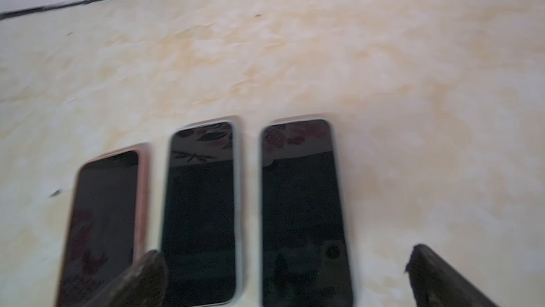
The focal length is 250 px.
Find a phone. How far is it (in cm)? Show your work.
Position in the image: (305, 255)
Opposite edges: (262, 221), (343, 218)
Apparent size = √((343 - 262)² + (221 - 218)²) = 81 px
Physical size ≈ 6.7 cm
Distance from the camera = focal length × physical size / apparent size = 250 × 6.7 / 81 = 20.7 cm
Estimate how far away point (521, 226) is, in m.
0.19
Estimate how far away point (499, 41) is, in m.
0.26
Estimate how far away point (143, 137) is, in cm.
28.0
